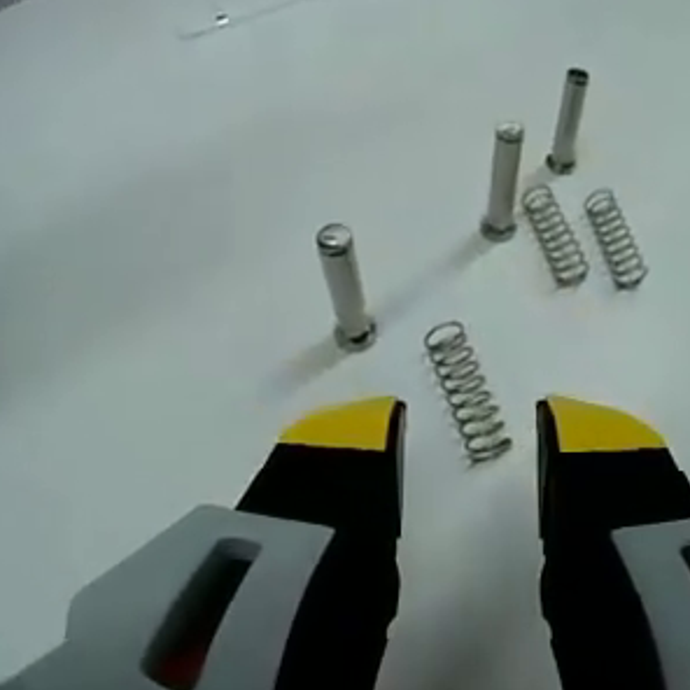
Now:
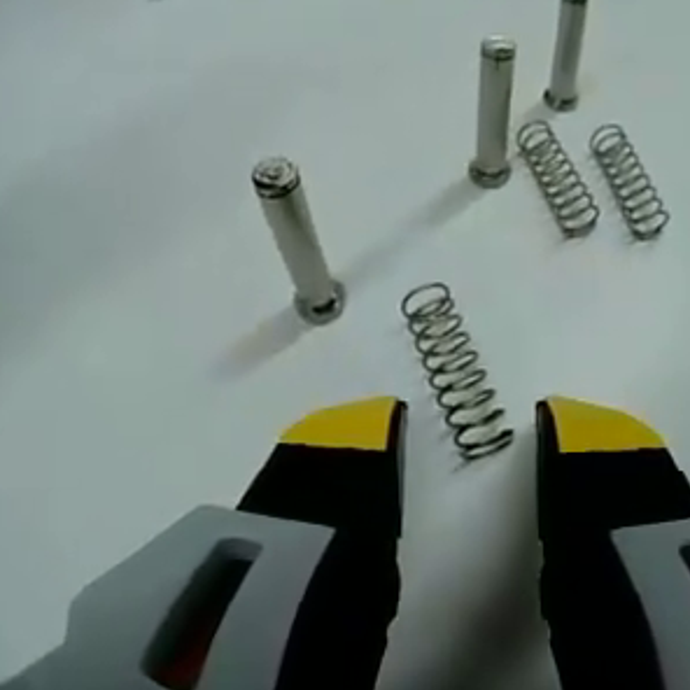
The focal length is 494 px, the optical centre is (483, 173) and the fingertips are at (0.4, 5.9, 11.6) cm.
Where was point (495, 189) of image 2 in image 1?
[502, 243]
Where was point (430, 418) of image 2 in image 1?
[445, 428]
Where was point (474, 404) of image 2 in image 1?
[481, 418]
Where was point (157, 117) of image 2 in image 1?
[191, 160]
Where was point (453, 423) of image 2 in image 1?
[464, 433]
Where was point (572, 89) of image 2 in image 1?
[571, 155]
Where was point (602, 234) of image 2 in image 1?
[591, 284]
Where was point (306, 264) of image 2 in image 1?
[348, 303]
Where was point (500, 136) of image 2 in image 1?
[508, 199]
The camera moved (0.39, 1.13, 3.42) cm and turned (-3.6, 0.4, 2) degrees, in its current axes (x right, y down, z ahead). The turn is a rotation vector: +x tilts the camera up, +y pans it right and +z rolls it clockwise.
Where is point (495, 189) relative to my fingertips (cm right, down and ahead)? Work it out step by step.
Match in image 1: (502, 243)
Lens distortion: small
With the camera's turn undone = (502, 243) rotated by (3.6, -0.4, -2) degrees = (500, 211)
Disparity in y = 211 - 189 = 22 px
Pixels from centre = 211 - 173 = 38 px
Depth = (focal length * move down - pixels from centre * move ahead) / disparity = (494 * 1.13 - 38 * 3.42) / 22 = (558.22 - 129.96) / 22 = 428.26 / 22 = 19.5 cm
Right of the camera = (x - centre x) * depth / focal length = (495 - 483) * 19.5 / 494 = 0.5 cm
Down from the camera = (y - centre y) * depth / focal length = (189 - 173) * 19.5 / 494 = 0.6 cm
From the fingertips = (right, down, depth) - fingertips = (0.5, 0.6, 19.5) - (0.4, 5.9, 11.6) = (0.1, -5.3, 7.9) cm
Between the fingers? no
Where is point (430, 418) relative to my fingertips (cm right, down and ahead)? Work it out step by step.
Match in image 1: (445, 428)
Lens distortion: too large to triangulate
Estimated depth ~ 12.6 cm
Right of the camera ~ -1.5 cm
Down from the camera ~ 6.9 cm
From the fingertips = (right, down, depth) - fingertips = (-1.5, 6.9, 12.6) - (0.4, 5.9, 11.6) = (-1.9, 1.0, 1.0) cm
Between the fingers? maybe
